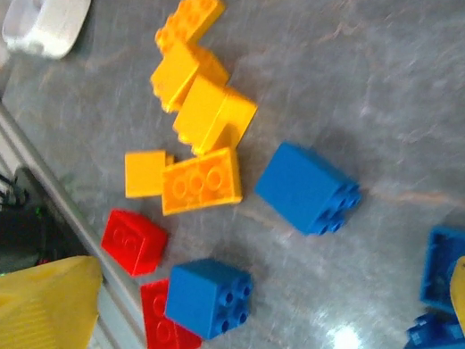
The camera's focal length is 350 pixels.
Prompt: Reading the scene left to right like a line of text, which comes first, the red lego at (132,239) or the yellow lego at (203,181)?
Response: The red lego.

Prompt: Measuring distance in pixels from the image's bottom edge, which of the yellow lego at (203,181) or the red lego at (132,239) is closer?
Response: The red lego.

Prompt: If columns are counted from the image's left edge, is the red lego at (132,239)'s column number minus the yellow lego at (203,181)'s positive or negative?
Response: Negative.

